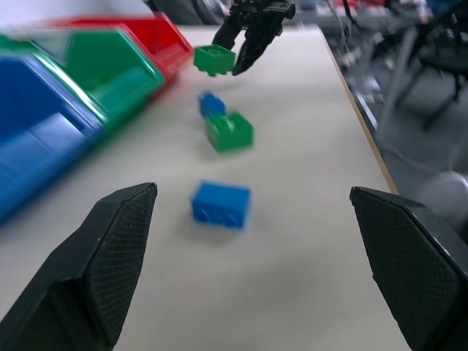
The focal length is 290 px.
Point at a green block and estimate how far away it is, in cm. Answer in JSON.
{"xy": [215, 60], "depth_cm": 32.3}
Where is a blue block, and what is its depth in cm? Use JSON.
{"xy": [218, 204], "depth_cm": 16.2}
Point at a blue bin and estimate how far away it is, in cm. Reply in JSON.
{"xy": [47, 127], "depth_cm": 18.4}
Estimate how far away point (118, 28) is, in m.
0.29
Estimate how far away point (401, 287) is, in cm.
7.1
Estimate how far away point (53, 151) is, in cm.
17.8
